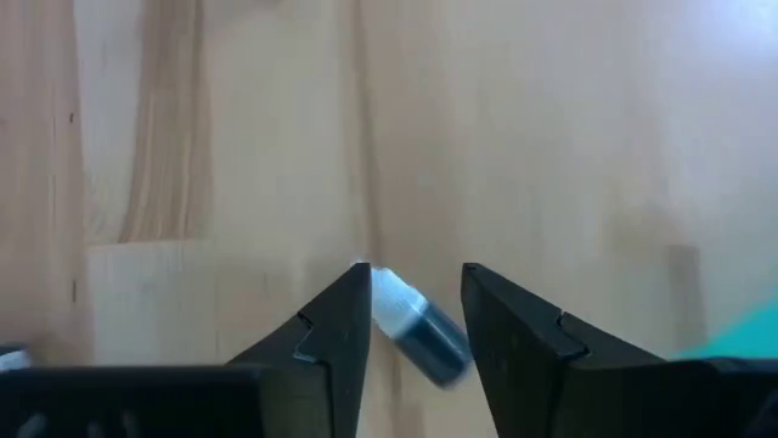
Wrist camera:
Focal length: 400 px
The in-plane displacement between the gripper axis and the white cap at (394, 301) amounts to 0.008 meters to the left and 0.016 meters down.
